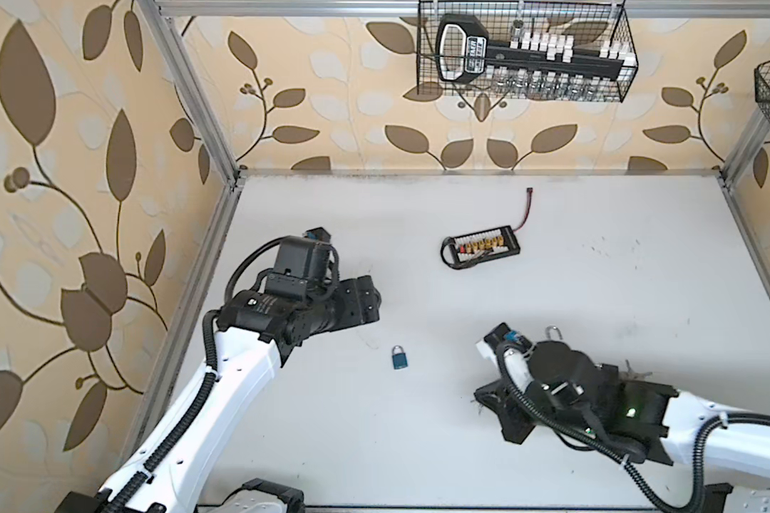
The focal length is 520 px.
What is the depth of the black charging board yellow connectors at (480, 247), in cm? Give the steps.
Endpoints: (441, 256), (518, 238)
Real size ≈ 16.5 cm
Size in the image = √((518 − 441)² + (256 − 238)²) = 79 px
Depth = focal length × real size ÷ size in the image = 520 × 16.5 ÷ 79 = 108.6 cm
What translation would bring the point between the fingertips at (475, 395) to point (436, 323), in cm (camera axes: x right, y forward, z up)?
-5.6, -2.7, 11.2
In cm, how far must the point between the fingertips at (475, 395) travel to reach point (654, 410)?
28.1
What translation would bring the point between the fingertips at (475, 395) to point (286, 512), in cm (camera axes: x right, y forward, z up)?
-24.0, -12.9, -10.4
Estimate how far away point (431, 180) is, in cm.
122.7
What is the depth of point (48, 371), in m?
0.716
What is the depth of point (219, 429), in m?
0.460
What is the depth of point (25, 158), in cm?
68.8
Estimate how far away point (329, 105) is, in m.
1.131
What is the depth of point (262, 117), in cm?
116.0
